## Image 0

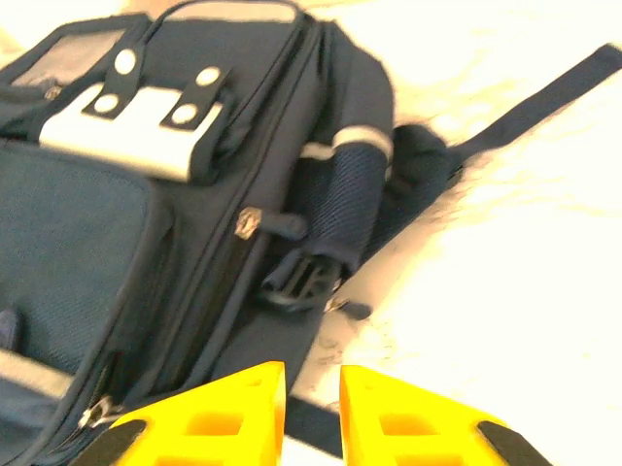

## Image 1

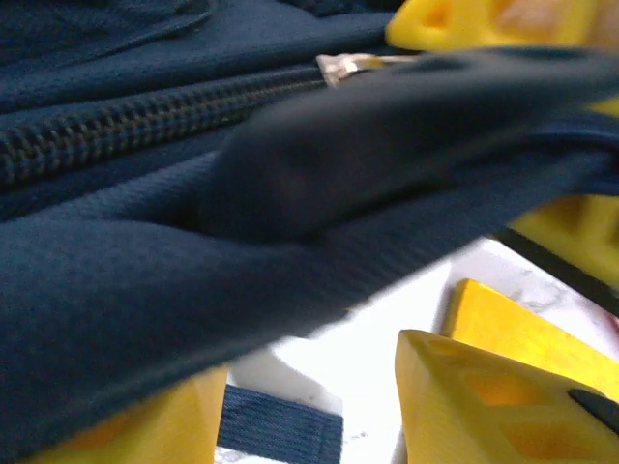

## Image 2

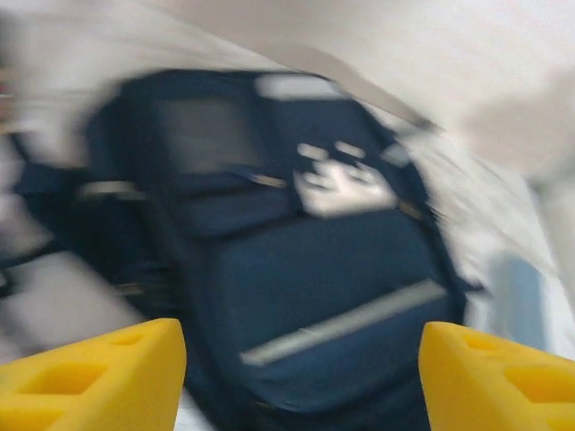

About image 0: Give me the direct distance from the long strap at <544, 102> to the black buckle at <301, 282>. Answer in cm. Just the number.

24.9

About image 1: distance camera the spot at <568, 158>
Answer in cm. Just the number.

5.3

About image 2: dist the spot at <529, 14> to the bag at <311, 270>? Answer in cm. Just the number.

45.5

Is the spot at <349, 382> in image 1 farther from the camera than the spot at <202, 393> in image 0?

yes

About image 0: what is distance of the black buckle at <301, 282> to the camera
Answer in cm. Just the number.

20.8

